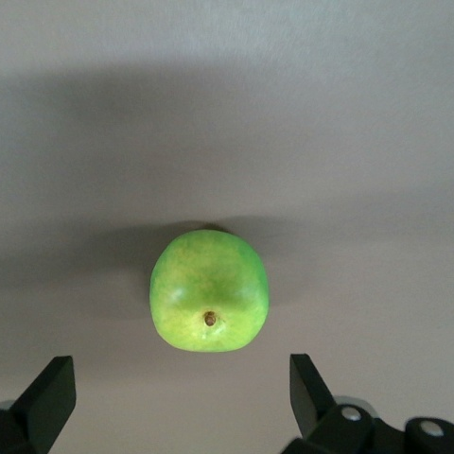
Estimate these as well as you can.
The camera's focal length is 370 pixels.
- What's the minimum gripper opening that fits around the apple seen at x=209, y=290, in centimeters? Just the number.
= 7.6
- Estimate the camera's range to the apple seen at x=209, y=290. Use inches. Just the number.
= 8.5
